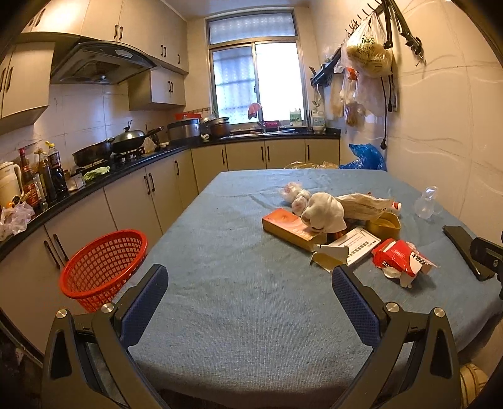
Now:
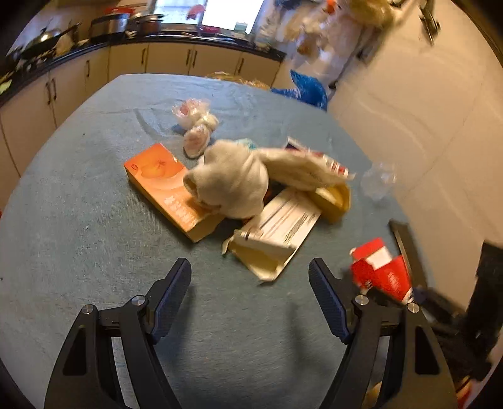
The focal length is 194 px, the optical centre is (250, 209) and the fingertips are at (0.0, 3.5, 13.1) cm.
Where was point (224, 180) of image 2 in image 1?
[321, 208]
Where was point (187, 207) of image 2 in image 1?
[305, 232]
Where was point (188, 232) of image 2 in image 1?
[308, 242]
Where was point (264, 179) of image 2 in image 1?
[340, 206]
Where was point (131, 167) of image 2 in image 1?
[267, 218]
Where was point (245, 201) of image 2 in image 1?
[333, 219]
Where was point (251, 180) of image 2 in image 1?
[333, 206]
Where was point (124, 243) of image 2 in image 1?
[269, 256]
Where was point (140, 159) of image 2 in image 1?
[272, 215]
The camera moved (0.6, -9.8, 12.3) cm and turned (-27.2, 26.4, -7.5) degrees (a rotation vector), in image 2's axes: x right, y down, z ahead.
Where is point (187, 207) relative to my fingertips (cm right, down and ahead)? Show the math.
In image 1: (305, 232)
Lens distortion: small
Corrected for the turn = (305, 232) rotated by (27.2, -26.4, 7.5) degrees = (216, 137)
Shift in y = 137 - 207 = -70 px
Pixels from centre = 137 - 209 = -72 px
Depth = (focal length * move down - pixels from centre * move ahead) / shift = (194 * (-9.8) - (-72) * 12.3) / (-70) = (-1901.2 - (-885.6)) / (-70) = -1015.6 / (-70) = 14.5 cm
Right of the camera = (x - centre x) * depth / focal length = (187 - 250) * 14.5 / 194 = -4.7 cm
Down from the camera = (y - centre y) * depth / focal length = (207 - 209) * 14.5 / 194 = -0.1 cm
Offset = (right, down, depth) - fingertips = (-4.7, -0.1, 14.5) - (0.0, 3.5, 13.1) = (-4.7, -3.6, 1.4) cm
Would the fingertips close on that exact spot? no
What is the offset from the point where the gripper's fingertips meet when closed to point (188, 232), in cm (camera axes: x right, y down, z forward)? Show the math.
In image 1: (308, 242)
Lens distortion: small
Corrected for the turn = (308, 242) rotated by (27.2, -26.4, 7.5) degrees = (217, 148)
Shift in y = 148 - 232 = -84 px
Pixels from centre = 148 - 209 = -61 px
Depth = (focal length * move down - pixels from centre * move ahead) / shift = (194 * (-9.8) - (-61) * 12.3) / (-84) = (-1901.2 - (-750.3)) / (-84) = -1150.9 / (-84) = 13.7 cm
Right of the camera ≈ -4.6 cm
Down from the camera ≈ 1.7 cm
Offset = (right, down, depth) - fingertips = (-4.6, 1.7, 13.7) - (0.0, 3.5, 13.1) = (-4.6, -1.8, 0.6) cm
Would the fingertips close on that exact spot? maybe
